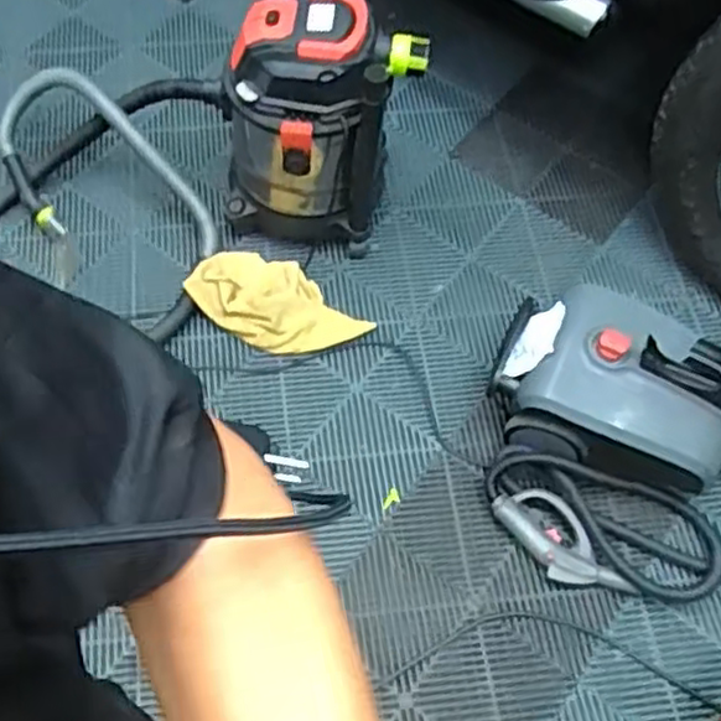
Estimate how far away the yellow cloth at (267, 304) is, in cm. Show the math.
Edge pixels: (184, 283), (373, 329)
Physical size ≈ 39.3 cm
Apparent size = √((373 − 184)² + (329 − 283)²) = 195 px
Focal length ≈ 820 px
Distance from the camera = focal length × physical size ÷ apparent size = 820 × 39.3 ÷ 195 = 165.3 cm
